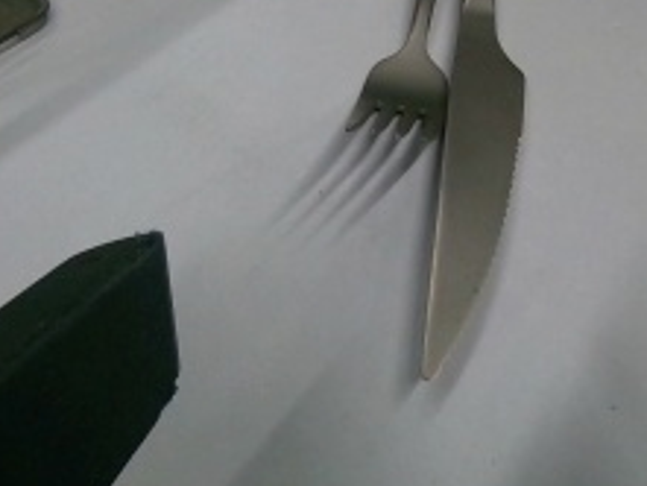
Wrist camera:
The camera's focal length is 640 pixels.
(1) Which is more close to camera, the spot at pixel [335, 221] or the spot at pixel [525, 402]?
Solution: The spot at pixel [525, 402]
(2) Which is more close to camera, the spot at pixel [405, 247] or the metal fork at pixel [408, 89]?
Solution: The spot at pixel [405, 247]
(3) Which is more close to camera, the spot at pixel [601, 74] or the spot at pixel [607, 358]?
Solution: The spot at pixel [607, 358]
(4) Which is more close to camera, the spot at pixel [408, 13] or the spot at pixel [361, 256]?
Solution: The spot at pixel [361, 256]
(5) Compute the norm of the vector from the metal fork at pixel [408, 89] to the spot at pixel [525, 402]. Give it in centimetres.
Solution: Approximately 9.0 centimetres
